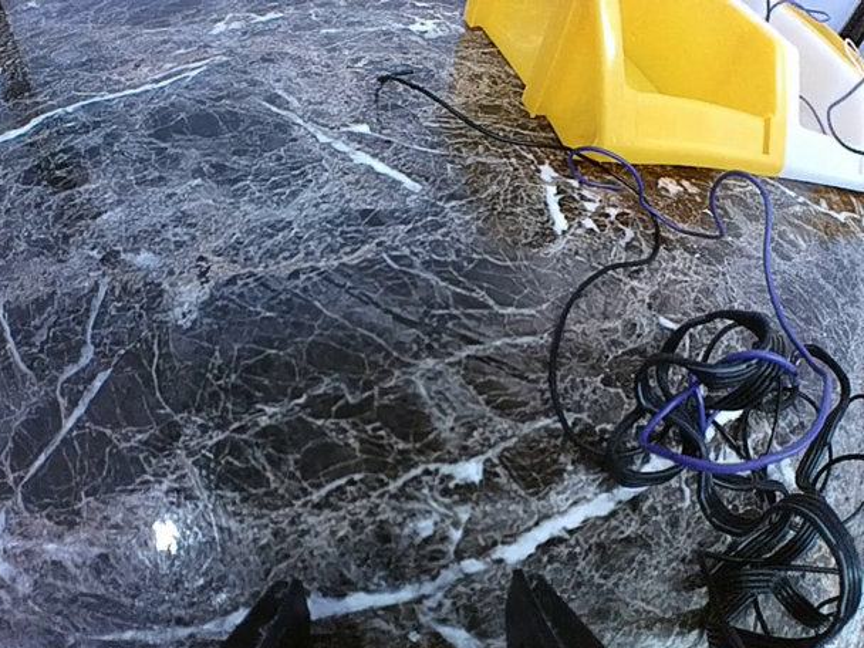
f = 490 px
Am I, at my fingertips, closer than 70 centimetres to the yellow bin seen at (x=652, y=70)? (Y/N)
Y.
